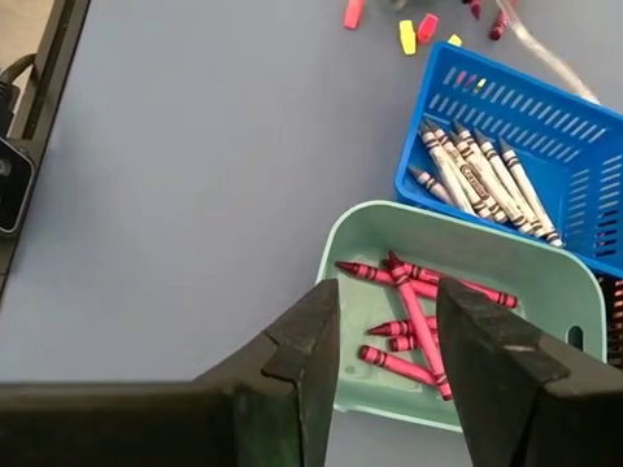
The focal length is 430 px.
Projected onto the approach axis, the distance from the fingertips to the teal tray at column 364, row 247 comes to 14.5 cm.
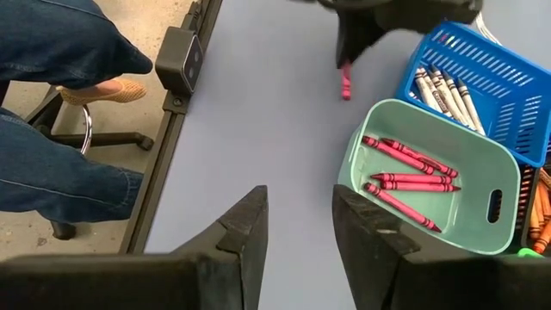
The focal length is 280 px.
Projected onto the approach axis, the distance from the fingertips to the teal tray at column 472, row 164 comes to 17.5 cm.
